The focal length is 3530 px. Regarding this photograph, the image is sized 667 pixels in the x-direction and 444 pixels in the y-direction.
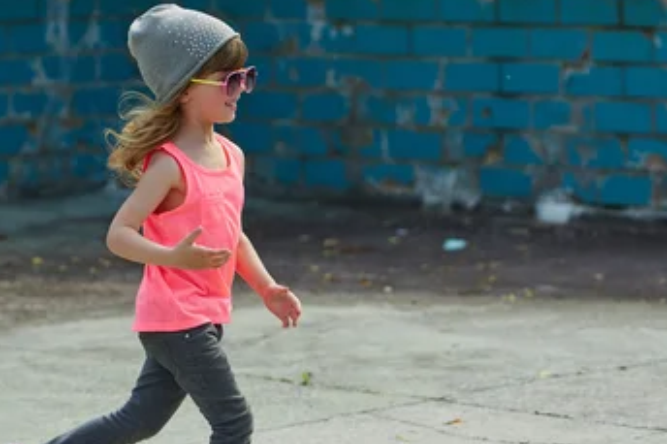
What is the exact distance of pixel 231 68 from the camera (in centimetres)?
912

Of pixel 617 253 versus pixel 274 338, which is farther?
pixel 617 253

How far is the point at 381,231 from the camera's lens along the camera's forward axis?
64.8 feet

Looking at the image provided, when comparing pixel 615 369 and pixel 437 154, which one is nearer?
pixel 615 369

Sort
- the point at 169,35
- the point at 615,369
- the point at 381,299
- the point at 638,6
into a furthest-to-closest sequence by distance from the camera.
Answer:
the point at 638,6 → the point at 381,299 → the point at 615,369 → the point at 169,35

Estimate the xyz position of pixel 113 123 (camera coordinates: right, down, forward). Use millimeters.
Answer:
(-1401, -629, 22527)

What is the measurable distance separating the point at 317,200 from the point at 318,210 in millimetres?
402

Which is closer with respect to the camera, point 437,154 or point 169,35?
point 169,35

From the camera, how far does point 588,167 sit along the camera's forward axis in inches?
777

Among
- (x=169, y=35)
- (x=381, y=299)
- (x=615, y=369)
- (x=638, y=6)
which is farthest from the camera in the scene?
(x=638, y=6)

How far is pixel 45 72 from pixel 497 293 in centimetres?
625

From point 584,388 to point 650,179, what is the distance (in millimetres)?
7055

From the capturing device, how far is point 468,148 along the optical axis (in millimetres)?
20431

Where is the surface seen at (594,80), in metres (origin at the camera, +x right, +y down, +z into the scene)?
(1.44, -0.78, 19.51)

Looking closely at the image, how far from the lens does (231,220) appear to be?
905cm

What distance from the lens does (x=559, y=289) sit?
16.4 metres

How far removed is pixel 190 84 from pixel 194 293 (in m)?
0.54

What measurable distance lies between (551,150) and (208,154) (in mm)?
10933

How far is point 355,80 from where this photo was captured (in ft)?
69.2

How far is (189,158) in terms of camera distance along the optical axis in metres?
9.01

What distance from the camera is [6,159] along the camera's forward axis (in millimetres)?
21633

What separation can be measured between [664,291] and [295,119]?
577 centimetres

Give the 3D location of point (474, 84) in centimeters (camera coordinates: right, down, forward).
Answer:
(81, -79, 2026)
